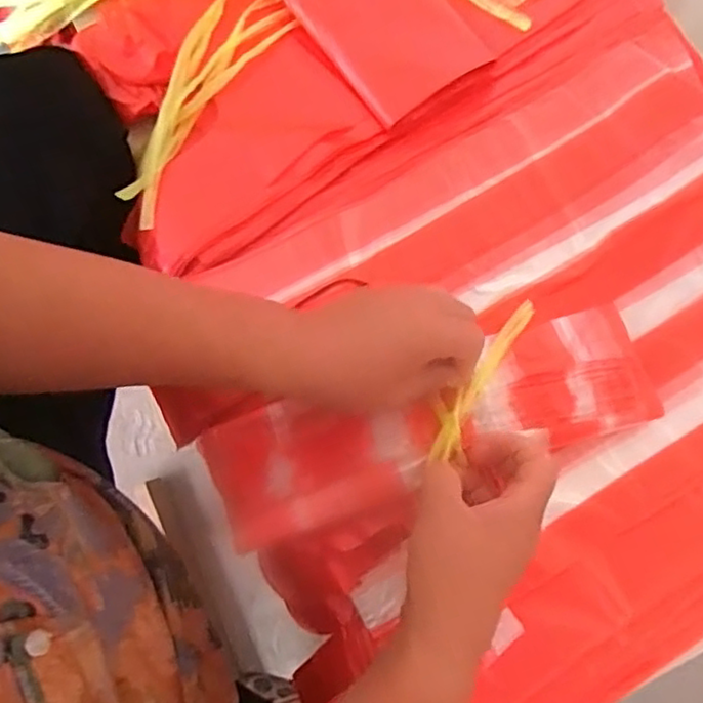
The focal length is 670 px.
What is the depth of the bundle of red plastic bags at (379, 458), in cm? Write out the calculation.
Edges: (221, 497), (643, 367)
True span ≈ 30.7 cm
Span in the image = √((643 − 221)² + (497 − 367)²) = 442 px
Distance from the camera = focal length × true span ÷ span in the image = 670 × 30.7 ÷ 442 = 46.5 cm
